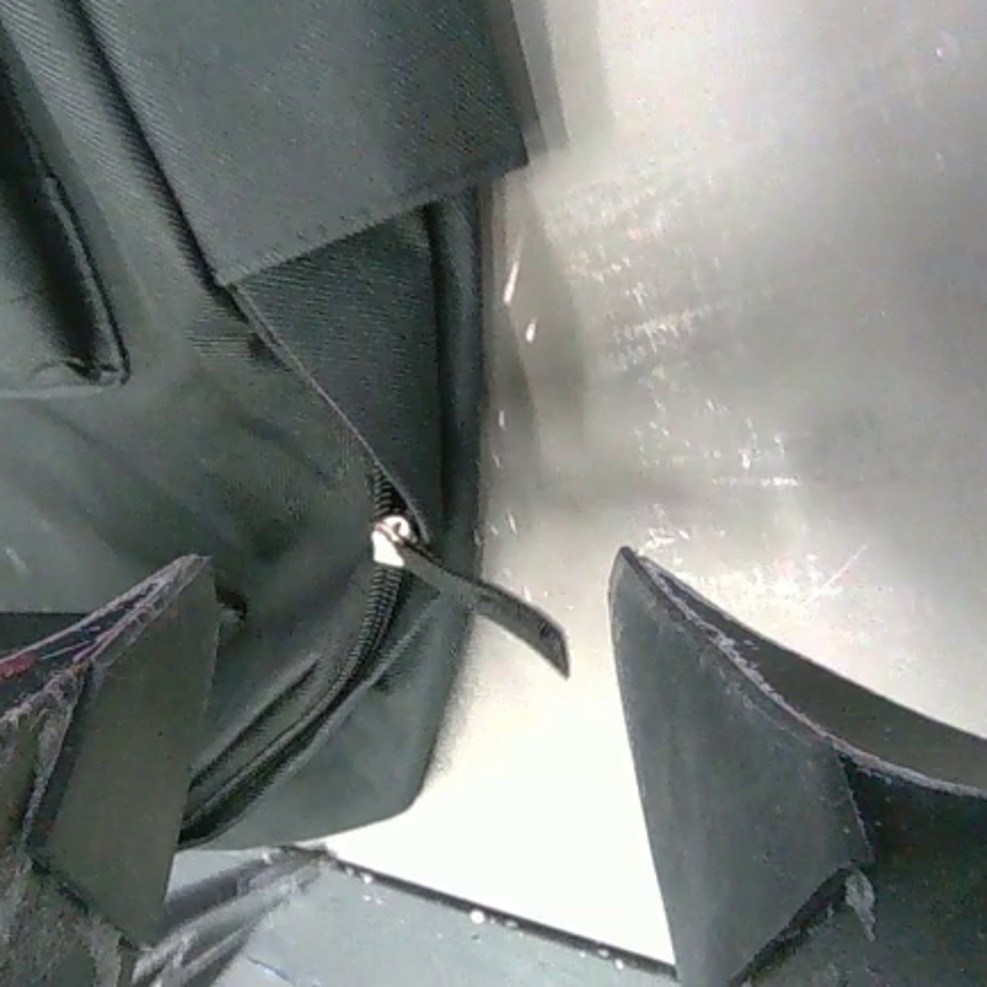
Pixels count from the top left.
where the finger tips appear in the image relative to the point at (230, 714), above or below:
above
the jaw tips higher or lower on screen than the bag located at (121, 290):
lower
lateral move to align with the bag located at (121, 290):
left 3 inches
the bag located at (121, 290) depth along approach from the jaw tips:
3 inches
